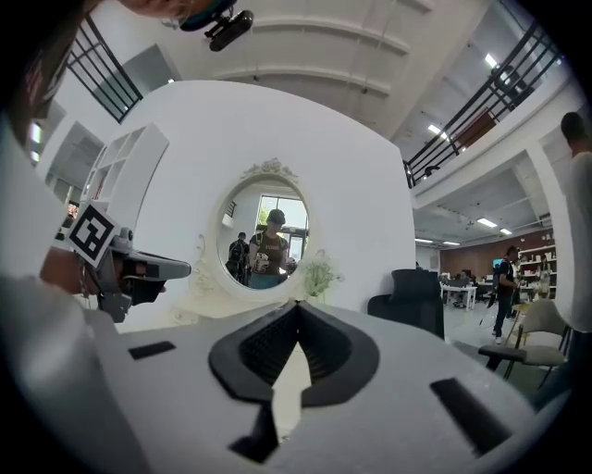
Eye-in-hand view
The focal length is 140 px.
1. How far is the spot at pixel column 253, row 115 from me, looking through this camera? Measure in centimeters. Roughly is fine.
80 cm
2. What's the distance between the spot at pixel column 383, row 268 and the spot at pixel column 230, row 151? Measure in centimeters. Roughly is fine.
109 cm
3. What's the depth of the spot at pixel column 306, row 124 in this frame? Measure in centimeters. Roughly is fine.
82 cm
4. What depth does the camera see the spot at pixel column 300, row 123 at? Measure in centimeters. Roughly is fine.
82 cm
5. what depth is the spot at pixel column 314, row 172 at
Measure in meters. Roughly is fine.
0.72 m
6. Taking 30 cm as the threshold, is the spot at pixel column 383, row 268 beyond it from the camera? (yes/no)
yes
